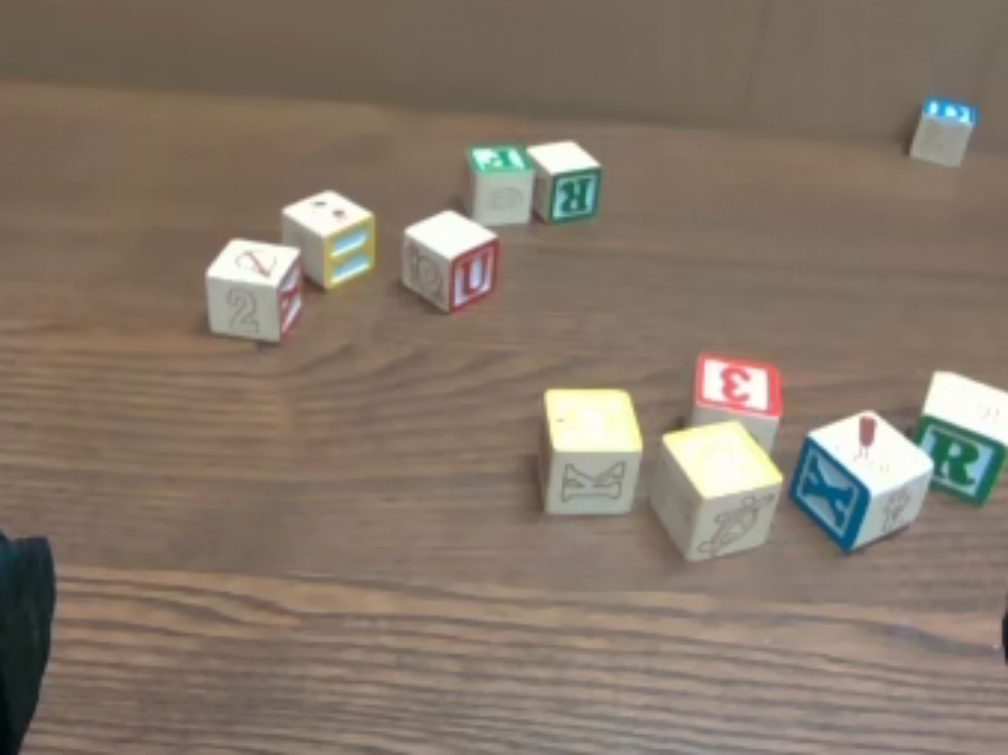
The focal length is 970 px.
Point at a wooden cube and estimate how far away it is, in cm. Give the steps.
Location: (718, 477)
Edge pixels: (651, 503), (780, 477)
Span in pixels = √((780 - 651)² + (503 - 477)²) = 132 px
True span ≈ 4.4 cm
Depth = focal length × true span / span in pixels = 970 × 4.4 / 132 = 32.3 cm
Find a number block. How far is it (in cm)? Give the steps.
Location: (863, 471)
Edge pixels: (810, 434), (907, 522)
Span in pixels = √((907 - 810)² + (522 - 434)²) = 131 px
True span ≈ 4.3 cm
Depth = focal length × true span / span in pixels = 970 × 4.3 / 131 = 31.8 cm
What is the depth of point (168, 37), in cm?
63.6
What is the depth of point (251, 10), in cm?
62.2
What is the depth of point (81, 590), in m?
0.289
